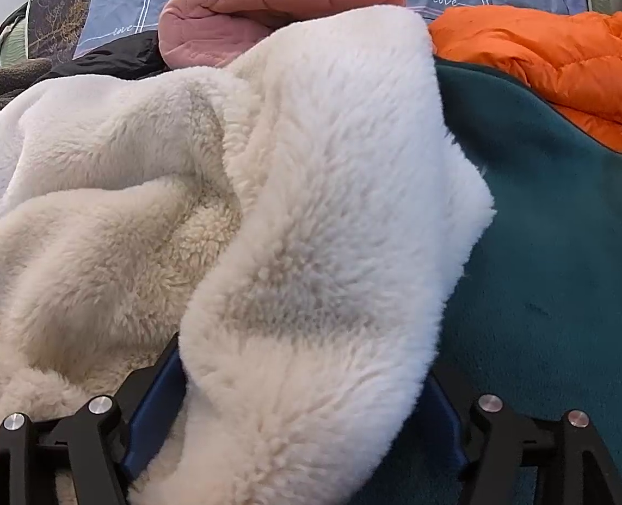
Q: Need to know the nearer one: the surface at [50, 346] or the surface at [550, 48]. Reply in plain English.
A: The surface at [50, 346] is nearer.
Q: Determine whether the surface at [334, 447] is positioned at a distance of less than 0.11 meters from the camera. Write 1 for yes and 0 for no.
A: 1
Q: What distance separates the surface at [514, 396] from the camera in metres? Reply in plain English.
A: That's 0.085 meters.
